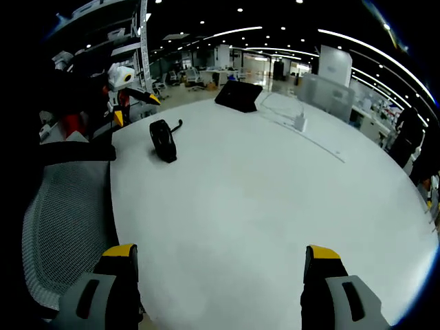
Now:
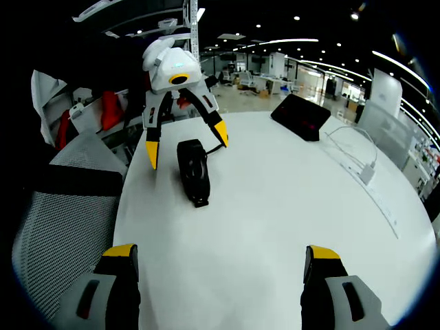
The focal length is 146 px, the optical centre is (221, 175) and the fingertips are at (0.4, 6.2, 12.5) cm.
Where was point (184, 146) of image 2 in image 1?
[154, 124]
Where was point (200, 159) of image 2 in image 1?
[167, 129]
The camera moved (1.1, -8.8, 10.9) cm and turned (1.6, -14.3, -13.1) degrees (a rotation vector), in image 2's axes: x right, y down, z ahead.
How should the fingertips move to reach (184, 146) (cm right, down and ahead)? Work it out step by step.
In image 1: (154, 124)
Lens distortion: too large to triangulate
Depth by eye ≈ 22.7 cm
Right of the camera ≈ -5.9 cm
Down from the camera ≈ -4.7 cm
From the fingertips = (right, down, depth) − fingertips = (-5.9, -4.7, 22.7) − (0.4, 6.2, 12.5) = (-6.3, -10.9, 10.2) cm
Between the fingers? no
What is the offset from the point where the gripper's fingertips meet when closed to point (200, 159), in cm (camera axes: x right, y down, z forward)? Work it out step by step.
In image 1: (167, 129)
Lens distortion: too large to triangulate
Depth by eye ≈ 22.4 cm
Right of the camera = (x − centre x) × depth ÷ focal length = (200 − 221) × 22.4 ÷ 146 = -3.2 cm
Down from the camera = (y − centre y) × depth ÷ focal length = (159 − 175) × 22.4 ÷ 146 = -2.5 cm
From the fingertips = (right, down, depth) − fingertips = (-3.2, -2.5, 22.4) − (0.4, 6.2, 12.5) = (-3.6, -8.7, 9.9) cm
Between the fingers? no
